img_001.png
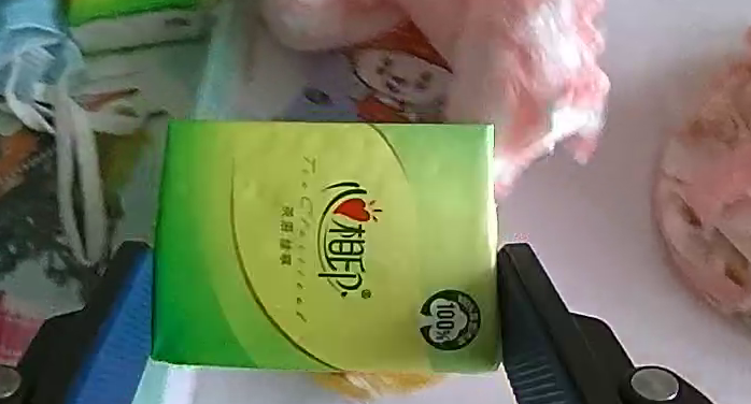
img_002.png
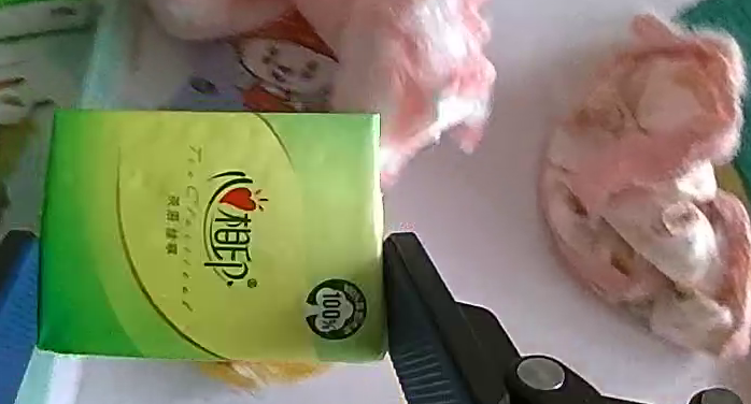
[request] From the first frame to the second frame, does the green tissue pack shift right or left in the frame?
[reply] left
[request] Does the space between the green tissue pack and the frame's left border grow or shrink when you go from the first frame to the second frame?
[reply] shrink
